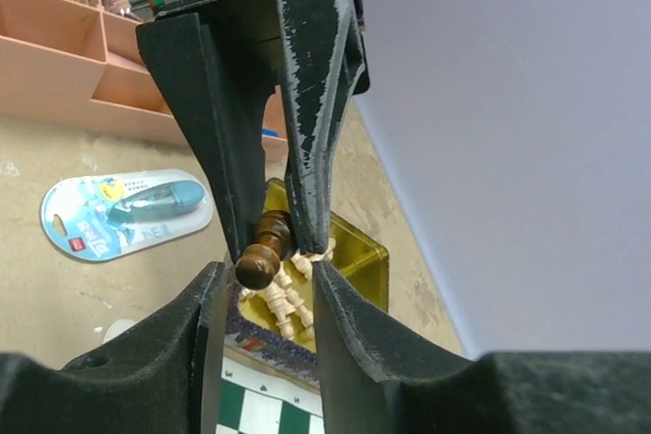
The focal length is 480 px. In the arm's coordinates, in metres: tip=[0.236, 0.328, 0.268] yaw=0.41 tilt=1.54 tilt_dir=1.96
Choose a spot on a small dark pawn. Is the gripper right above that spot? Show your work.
Small dark pawn: pixel (269, 251)
Spot straight below the gripper: (268, 269)
Error right in the image ≈ -0.006 m
Error up in the image ≈ 0.001 m
Image right, in the arm's axes = (cos(yaw), sin(yaw)) = (cos(0.41), sin(0.41)) = (0.917, 0.399)
Image up, in the arm's axes = (-sin(yaw), cos(yaw)) = (-0.399, 0.917)
Move = error right × image right + error up × image up = -0.006 × (0.917, 0.399) + 0.001 × (-0.399, 0.917) = (-0.006, -0.001) m
New position = tip + move = (0.236, 0.328) + (-0.006, -0.001) = (0.230, 0.327) m
Length of the move = √((-0.006)² + (-0.001)²) = 0.006 m
Lined up (within 0.02 m)? 0.006 < 0.02, so yes
